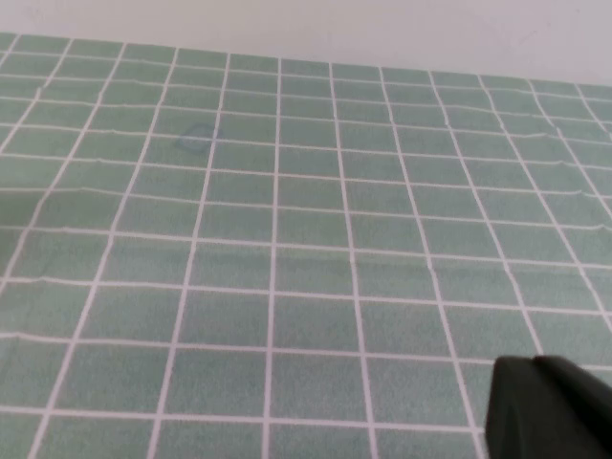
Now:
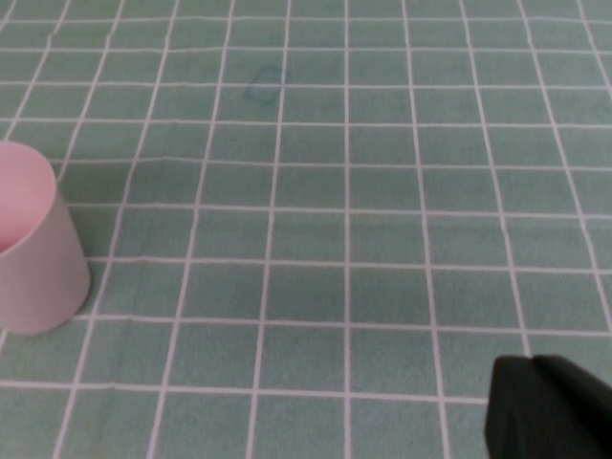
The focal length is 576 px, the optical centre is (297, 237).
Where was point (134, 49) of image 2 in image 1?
[65, 101]
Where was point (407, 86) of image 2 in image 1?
[335, 149]
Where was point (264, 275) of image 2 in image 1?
[180, 300]
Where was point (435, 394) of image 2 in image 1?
[364, 420]
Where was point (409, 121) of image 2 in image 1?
[337, 176]
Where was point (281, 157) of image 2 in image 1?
[208, 196]
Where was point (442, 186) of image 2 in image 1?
[369, 230]
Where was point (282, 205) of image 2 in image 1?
[206, 236]
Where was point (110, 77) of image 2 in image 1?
[35, 121]
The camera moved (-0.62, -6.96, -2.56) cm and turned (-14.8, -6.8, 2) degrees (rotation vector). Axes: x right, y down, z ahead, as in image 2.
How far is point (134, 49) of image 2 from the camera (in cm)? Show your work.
Match in image 1: (65, 101)
Lens distortion: small
Corrected for the turn = (65, 101) rotated by (14.8, 6.8, -2) degrees = (116, -53)
Parallax in y = -53 - 49 = -102 px
Pixels from centre = -53 - 237 = -290 px
Depth = (focal length × move down - pixels from centre × move ahead) / parallax = (576 × (-6.96) - (-290) × (-2.56)) / (-102) = (-4008.96 - 742.4) / (-102) = -4751.36 / (-102) = 46.6 cm
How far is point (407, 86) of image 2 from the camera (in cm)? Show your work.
Match in image 1: (335, 149)
Lens distortion: small
Corrected for the turn = (335, 149) rotated by (14.8, 6.8, -2) degrees = (405, -19)
Parallax in y = -19 - 86 = -105 px
Pixels from centre = -19 - 237 = -256 px
Depth = (focal length × move down - pixels from centre × move ahead) / parallax = (576 × (-6.96) - (-256) × (-2.56)) / (-105) = (-4008.96 - 655.36) / (-105) = -4664.32 / (-105) = 44.4 cm
